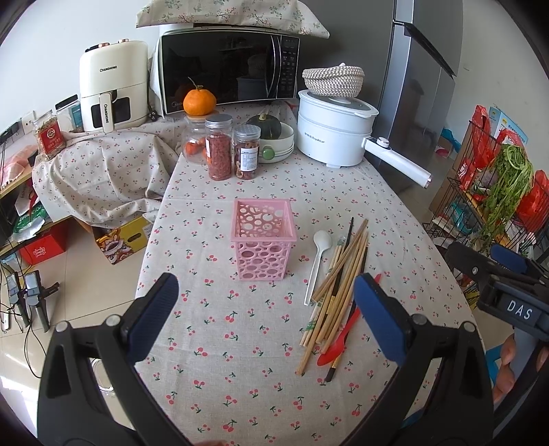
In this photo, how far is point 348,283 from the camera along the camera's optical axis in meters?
0.30

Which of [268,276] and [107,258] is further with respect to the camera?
[107,258]

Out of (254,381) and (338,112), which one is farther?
(338,112)

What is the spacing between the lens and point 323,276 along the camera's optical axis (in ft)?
1.03

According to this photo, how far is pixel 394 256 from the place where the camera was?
1.129 ft

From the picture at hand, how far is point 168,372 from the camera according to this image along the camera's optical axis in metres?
0.19

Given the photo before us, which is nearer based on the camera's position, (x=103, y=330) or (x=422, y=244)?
(x=103, y=330)

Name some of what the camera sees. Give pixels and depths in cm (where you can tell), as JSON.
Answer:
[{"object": "cherry-print tablecloth", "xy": [240, 343], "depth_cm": 23.1}, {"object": "squash", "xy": [274, 137], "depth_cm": 51.6}, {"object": "air fryer", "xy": [112, 85], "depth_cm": 38.4}, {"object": "microwave", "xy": [226, 69], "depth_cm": 50.0}, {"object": "empty pink perforated holder", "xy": [263, 238]}, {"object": "white electric pot", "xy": [334, 132], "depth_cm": 47.8}]

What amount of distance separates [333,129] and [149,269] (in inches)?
19.70

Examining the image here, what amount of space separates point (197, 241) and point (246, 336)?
18.4 cm

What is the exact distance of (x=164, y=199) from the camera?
42.3 centimetres

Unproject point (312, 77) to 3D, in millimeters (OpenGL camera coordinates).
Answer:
(125, 363, -458)

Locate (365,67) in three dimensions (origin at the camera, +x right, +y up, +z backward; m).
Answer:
(0.345, 0.510, -0.531)

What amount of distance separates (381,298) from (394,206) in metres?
0.47

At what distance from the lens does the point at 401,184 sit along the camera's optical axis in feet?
3.14

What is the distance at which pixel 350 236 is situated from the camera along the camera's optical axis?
0.38 m

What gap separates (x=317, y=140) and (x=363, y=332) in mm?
454

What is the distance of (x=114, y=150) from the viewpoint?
46.8 cm
